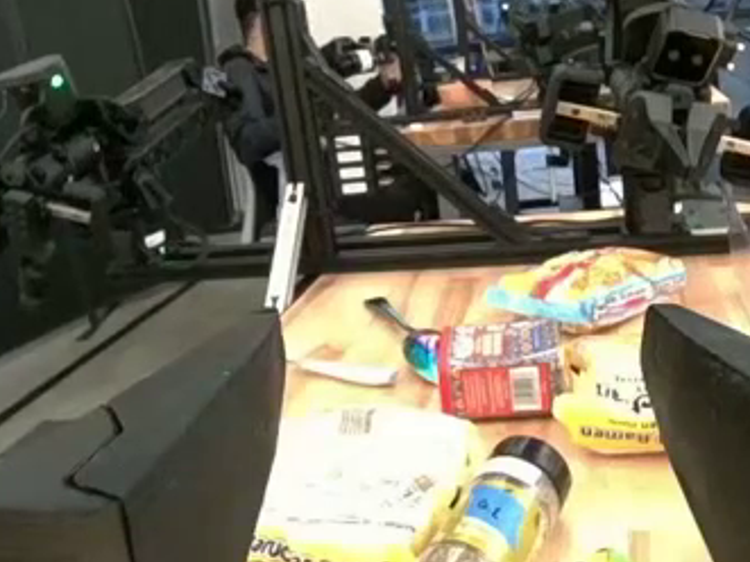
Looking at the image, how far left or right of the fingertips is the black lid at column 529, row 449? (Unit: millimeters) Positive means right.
48
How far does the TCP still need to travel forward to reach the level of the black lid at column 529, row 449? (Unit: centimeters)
20.8
